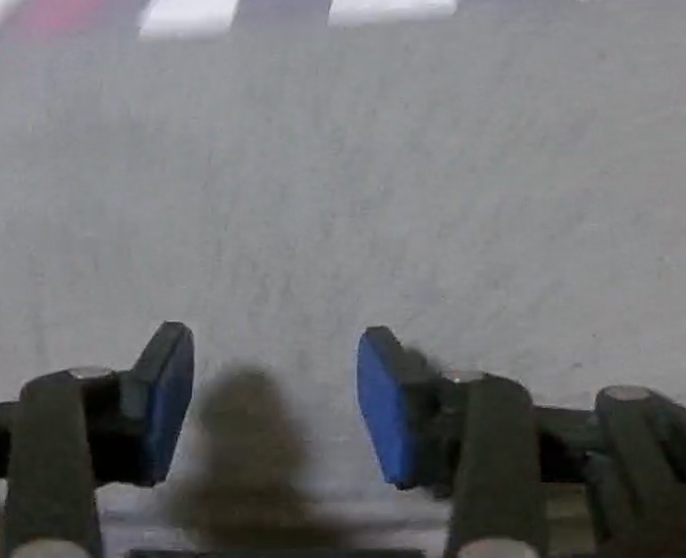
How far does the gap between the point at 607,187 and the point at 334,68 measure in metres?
0.09

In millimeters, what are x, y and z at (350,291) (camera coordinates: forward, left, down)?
(150, -1, 2)

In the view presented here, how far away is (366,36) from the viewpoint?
20.4 cm

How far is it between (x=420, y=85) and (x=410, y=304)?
6.6cm

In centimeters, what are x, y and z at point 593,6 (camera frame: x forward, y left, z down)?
(18.2, -6.7, -6.9)

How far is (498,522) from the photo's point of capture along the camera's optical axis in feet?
0.22

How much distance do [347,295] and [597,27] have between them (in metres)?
0.10

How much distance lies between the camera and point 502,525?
0.07m

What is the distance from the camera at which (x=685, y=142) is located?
14.3 cm

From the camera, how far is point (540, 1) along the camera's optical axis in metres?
0.19

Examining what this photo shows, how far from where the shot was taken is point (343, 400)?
0.439ft

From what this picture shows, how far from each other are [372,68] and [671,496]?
0.15 meters

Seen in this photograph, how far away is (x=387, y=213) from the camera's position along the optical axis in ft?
0.52

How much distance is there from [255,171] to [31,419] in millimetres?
106

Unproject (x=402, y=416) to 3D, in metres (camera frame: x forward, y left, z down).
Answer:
(0.101, -0.008, 0.019)

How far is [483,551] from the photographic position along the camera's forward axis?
0.06m

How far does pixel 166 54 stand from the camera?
0.23 m
